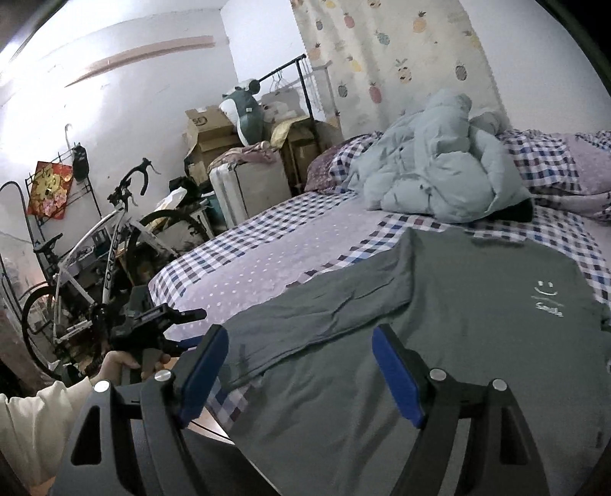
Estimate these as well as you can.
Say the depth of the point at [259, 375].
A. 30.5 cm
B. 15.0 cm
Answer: A
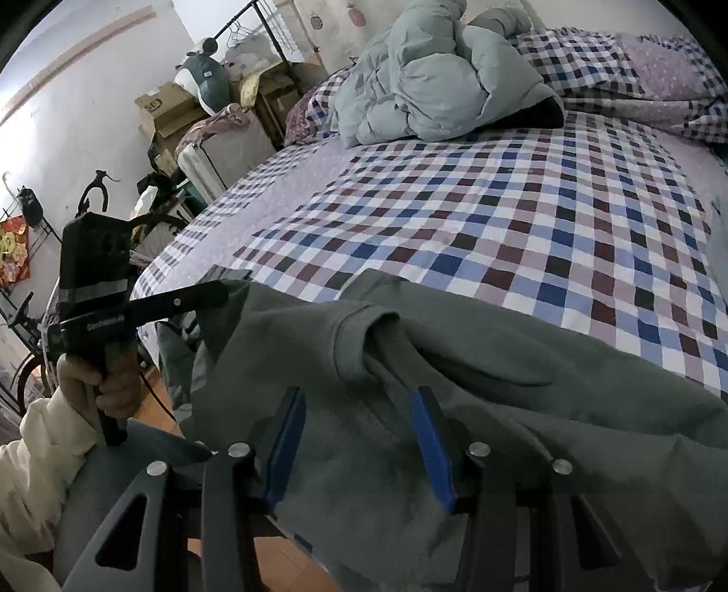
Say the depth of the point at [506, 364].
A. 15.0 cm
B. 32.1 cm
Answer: A
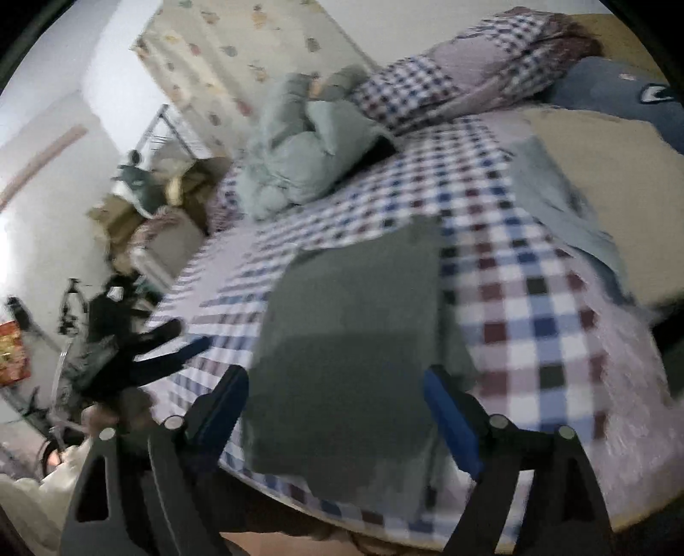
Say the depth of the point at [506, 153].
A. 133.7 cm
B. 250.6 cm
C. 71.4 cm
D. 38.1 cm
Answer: D
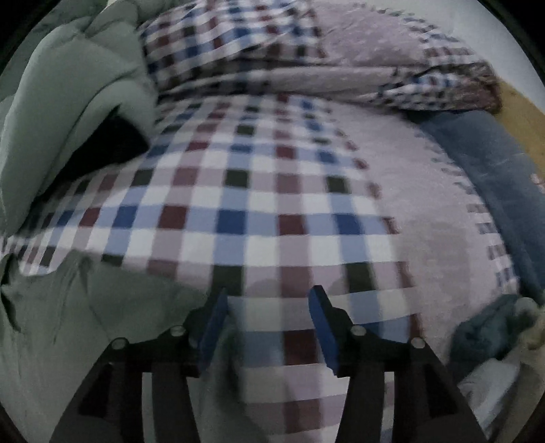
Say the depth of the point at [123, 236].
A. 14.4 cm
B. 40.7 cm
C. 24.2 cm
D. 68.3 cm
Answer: A
